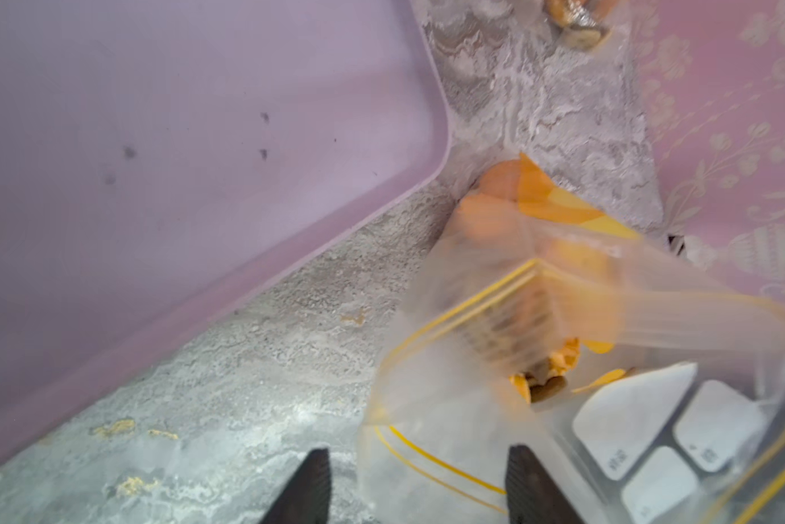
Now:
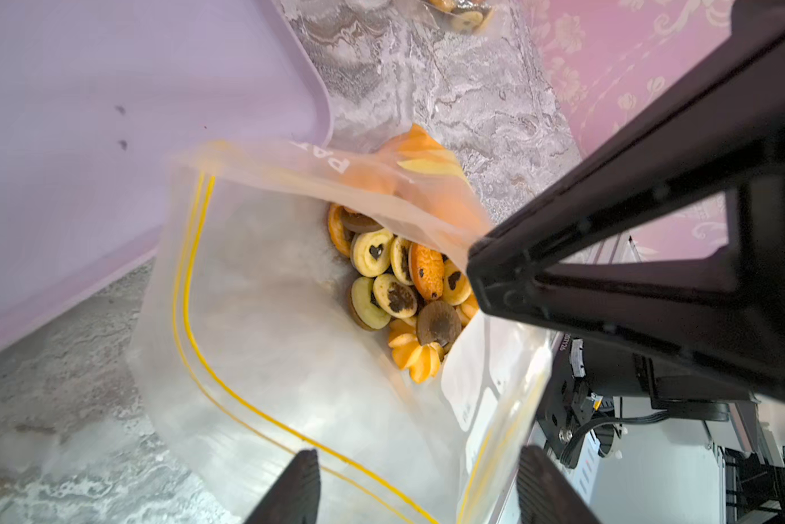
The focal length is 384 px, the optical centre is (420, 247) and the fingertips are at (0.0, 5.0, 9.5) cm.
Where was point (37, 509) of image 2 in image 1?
[158, 509]
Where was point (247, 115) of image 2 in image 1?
[372, 130]
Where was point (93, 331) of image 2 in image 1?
[218, 341]
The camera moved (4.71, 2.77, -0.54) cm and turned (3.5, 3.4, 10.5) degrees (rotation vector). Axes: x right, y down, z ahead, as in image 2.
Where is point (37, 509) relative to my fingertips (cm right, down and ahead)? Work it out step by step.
In image 1: (158, 509)
Lens distortion: small
Without the rotation = (158, 509) rotated by (-3.5, -3.4, -10.5) degrees = (169, 607)
Parallax in x = 169 - 37 = 132 px
Pixels from centre = 169 - 420 = -251 px
Depth = (focal length * move right - pixels from centre * move ahead) / parallax = (384 * 4.71 - (-251) * (-0.54)) / 132 = (1808.64 - 135.54) / 132 = 1673.1 / 132 = 12.7 cm
Right of the camera ~ -12.7 cm
Down from the camera ~ 8.1 cm
Offset = (right, down, depth) - fingertips = (-12.7, 8.1, 12.7) - (0.0, 5.0, 9.5) = (-12.7, 3.1, 3.2) cm
If I closed now, would that point be between the fingertips? no
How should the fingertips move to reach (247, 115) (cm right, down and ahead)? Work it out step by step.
In image 1: (372, 130)
Lens distortion: small
Without the rotation = (372, 130) rotated by (-3.5, -3.4, -10.5) degrees = (331, 167)
Parallax in x = 331 - 247 = 84 px
Pixels from centre = 331 - 420 = -89 px
Depth = (focal length * move right - pixels from centre * move ahead) / parallax = (384 * 4.71 - (-89) * (-0.54)) / 84 = (1808.64 - 48.06) / 84 = 1760.58 / 84 = 21.0 cm
Right of the camera ~ -9.5 cm
Down from the camera ~ -6.8 cm
Offset = (right, down, depth) - fingertips = (-9.5, -6.8, 21.0) - (0.0, 5.0, 9.5) = (-9.5, -11.8, 11.5) cm
If I closed now, would that point be between the fingertips? no
